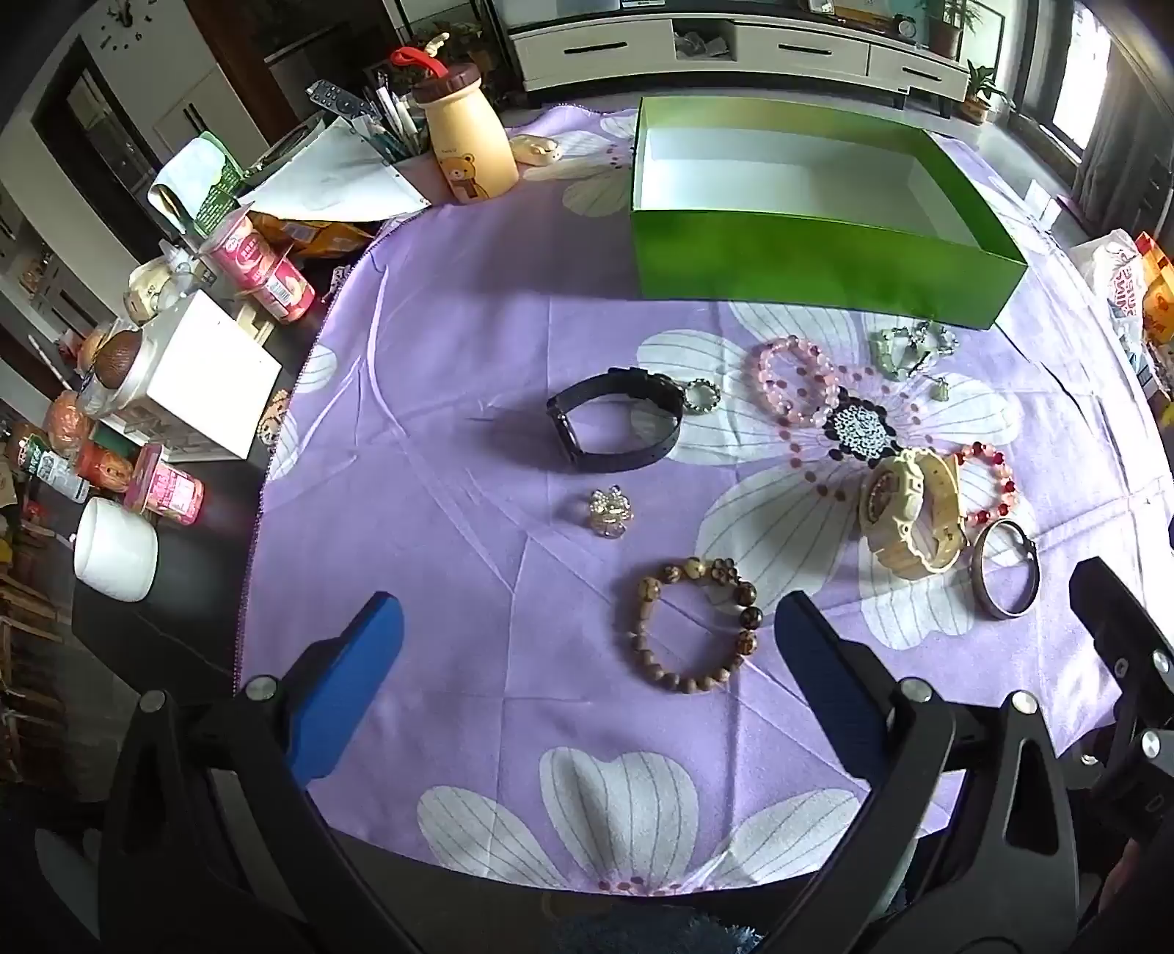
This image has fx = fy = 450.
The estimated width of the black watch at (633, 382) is 73 mm.
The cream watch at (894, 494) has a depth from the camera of 172 mm.
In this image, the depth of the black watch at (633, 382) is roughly 248 mm.
